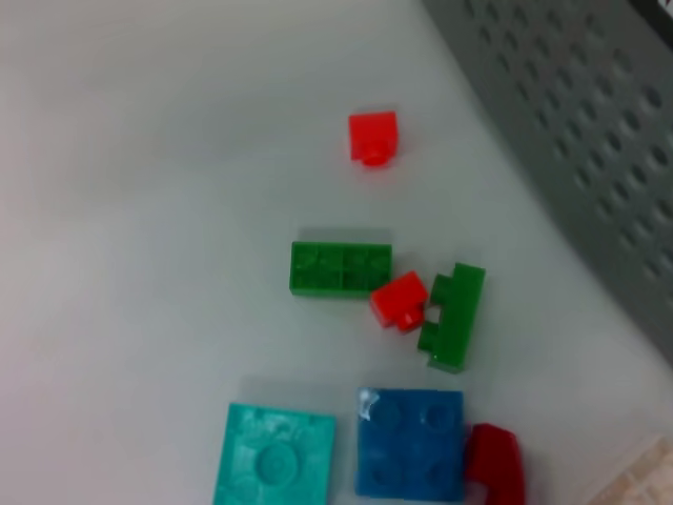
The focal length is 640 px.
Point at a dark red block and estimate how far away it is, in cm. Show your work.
Location: (493, 465)
Endpoints: (466, 463), (522, 463)
Span in pixels = 522 - 466 = 56 px
Physical span ≈ 1.6 cm
Distance from the camera = focal length * physical span / span in pixels = 640 * 1.6 / 56 = 18.3 cm
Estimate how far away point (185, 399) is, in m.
0.20
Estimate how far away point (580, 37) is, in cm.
14.6
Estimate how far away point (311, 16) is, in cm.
24.1
